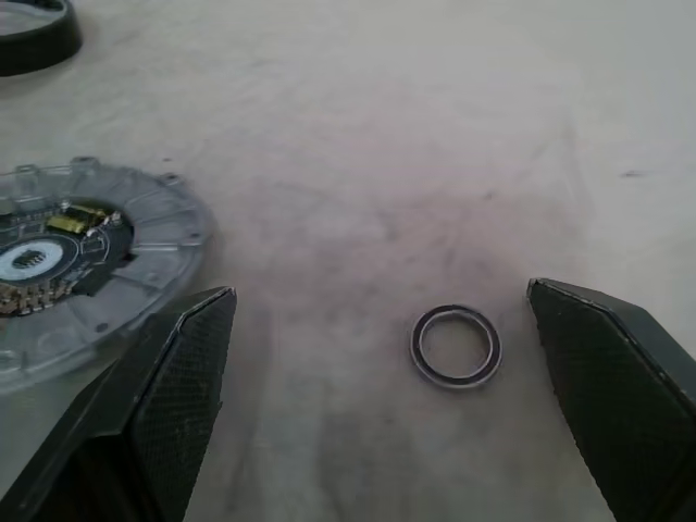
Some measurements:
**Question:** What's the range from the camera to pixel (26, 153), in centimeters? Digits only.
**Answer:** 15

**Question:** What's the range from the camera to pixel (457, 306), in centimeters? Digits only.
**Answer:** 11

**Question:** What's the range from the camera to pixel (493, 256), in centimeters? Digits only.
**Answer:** 12

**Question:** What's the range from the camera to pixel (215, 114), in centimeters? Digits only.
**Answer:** 16

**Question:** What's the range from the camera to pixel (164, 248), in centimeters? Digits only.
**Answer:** 11

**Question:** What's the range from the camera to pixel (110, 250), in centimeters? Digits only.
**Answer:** 11

